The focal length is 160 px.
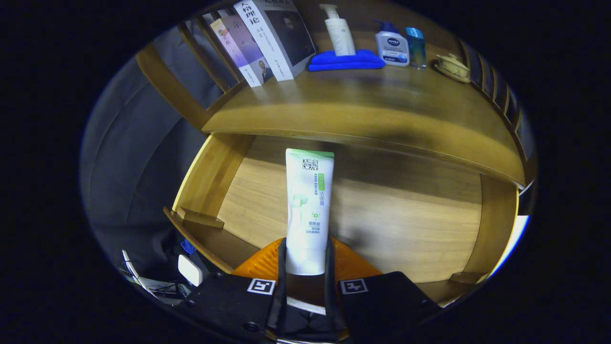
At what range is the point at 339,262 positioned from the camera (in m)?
0.091

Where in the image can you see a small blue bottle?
(417, 47)

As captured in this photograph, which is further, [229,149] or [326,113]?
[229,149]

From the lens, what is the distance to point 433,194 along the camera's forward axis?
0.188 metres

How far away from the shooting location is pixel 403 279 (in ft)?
0.182

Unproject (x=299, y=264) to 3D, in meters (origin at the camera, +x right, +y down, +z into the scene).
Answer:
(-0.008, 0.079, 0.108)

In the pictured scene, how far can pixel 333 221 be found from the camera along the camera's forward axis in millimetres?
222

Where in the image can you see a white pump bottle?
(340, 33)

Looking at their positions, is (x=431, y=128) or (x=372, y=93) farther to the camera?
(x=372, y=93)

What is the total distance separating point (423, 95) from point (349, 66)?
0.438 feet

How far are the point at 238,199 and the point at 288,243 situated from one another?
0.678 feet

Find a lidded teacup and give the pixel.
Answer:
[452, 67]

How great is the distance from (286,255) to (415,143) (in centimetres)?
15.6

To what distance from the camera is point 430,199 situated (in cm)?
18.7

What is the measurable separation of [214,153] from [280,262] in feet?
0.796

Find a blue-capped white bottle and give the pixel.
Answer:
(392,45)

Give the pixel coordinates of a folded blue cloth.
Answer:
(346, 60)

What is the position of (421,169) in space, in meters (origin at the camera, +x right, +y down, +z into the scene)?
(0.184, -0.017, 0.211)

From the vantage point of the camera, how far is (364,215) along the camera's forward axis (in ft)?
0.698

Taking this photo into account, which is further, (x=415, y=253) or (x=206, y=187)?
(x=206, y=187)

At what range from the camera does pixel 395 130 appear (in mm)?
123

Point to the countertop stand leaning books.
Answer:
(268, 43)

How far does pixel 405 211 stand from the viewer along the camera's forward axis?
0.195m
